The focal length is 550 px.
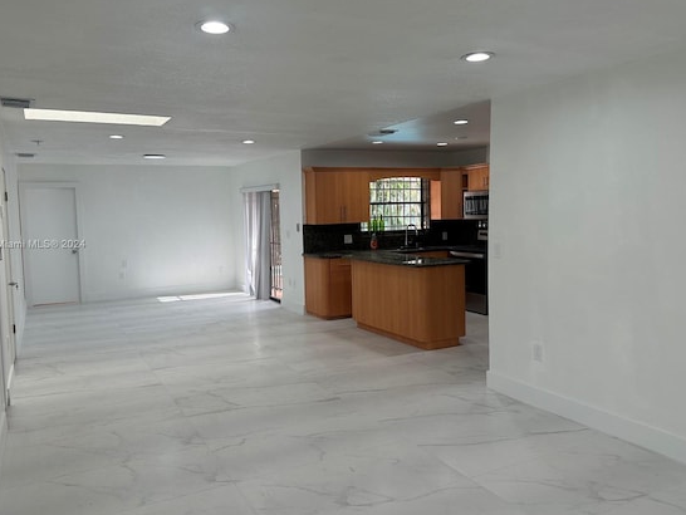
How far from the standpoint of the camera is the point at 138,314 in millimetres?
8106

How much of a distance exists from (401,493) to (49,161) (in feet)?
25.7

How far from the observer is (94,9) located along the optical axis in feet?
7.37

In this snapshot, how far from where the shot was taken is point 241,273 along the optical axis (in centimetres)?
1027

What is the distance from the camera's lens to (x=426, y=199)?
352 inches

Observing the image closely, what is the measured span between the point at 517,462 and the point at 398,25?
8.10ft

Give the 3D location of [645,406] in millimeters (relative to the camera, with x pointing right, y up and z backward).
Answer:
(1807, -890, -3386)

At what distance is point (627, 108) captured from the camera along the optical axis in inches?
131

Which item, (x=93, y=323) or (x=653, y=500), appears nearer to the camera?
(x=653, y=500)

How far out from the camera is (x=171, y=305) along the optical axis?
346 inches

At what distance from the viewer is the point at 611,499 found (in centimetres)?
282

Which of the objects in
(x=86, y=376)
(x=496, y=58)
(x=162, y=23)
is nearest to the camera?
(x=162, y=23)

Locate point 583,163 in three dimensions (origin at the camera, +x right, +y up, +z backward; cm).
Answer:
(156, 61, -363)

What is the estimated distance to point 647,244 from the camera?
3292 millimetres

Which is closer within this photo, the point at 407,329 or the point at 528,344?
the point at 528,344

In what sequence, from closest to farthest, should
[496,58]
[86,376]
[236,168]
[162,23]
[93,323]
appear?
[162,23] < [496,58] < [86,376] < [93,323] < [236,168]

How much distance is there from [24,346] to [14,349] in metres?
0.83

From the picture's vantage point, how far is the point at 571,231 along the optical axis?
12.3ft

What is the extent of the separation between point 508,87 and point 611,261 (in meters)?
1.37

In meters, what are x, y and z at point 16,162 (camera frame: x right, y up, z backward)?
(-5.11, 1.49, -8.47)

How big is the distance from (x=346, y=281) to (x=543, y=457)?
4.48 meters

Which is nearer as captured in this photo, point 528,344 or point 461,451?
point 461,451

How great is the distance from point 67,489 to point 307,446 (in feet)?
4.50
